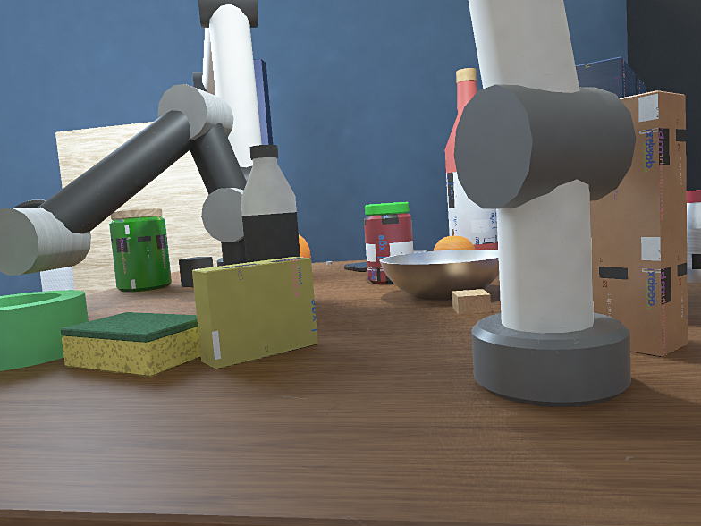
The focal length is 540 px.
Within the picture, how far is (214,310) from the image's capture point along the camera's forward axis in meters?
0.383

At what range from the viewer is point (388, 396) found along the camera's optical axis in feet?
1.005

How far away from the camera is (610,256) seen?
359 millimetres

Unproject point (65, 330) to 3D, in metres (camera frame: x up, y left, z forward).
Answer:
(-0.052, 0.219, 0.416)

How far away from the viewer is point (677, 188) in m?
0.343

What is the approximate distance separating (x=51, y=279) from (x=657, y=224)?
7.990 ft

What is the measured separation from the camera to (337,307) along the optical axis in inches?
23.43

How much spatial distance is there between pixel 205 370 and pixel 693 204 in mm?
536

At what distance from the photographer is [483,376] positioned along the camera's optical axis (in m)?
0.298

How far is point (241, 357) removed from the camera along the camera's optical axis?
39.7 cm

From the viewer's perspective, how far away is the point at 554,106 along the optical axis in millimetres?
265

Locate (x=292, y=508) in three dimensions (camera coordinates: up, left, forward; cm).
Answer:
(-9.0, 2.1, 19.8)

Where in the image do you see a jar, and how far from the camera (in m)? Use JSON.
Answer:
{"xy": [139, 250], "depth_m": 0.845}

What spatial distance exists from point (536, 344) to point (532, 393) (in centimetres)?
2.5

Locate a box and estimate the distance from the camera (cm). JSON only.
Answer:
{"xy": [254, 309], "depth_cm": 40.1}

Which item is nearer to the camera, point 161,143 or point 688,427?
point 688,427

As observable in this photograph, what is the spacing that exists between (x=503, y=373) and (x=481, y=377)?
19 mm

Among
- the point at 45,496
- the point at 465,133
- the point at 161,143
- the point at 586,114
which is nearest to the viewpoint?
the point at 45,496

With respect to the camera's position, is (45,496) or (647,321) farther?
(647,321)

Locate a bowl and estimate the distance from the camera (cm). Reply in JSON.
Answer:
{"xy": [442, 275], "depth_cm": 55.3}
